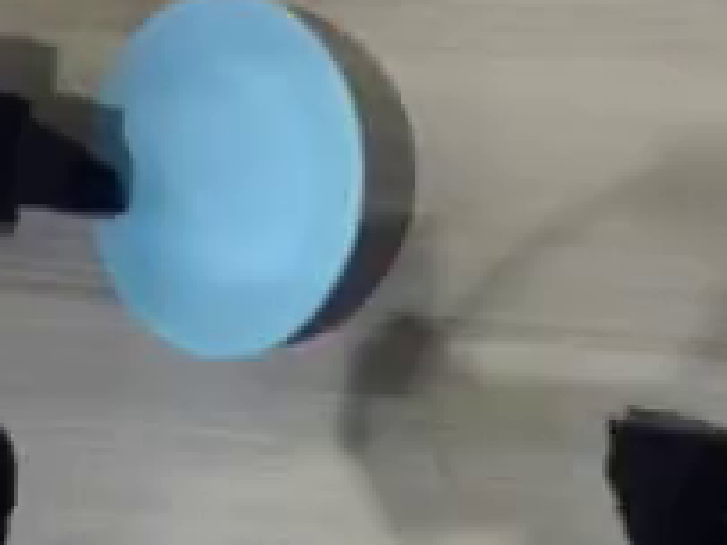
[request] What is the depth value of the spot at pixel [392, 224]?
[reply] 16.9 in
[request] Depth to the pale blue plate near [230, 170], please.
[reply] 16.3 in
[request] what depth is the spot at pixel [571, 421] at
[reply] 16.8 in
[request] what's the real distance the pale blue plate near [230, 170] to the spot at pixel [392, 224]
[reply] 2.2 in
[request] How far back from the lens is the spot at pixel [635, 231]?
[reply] 16.7 in
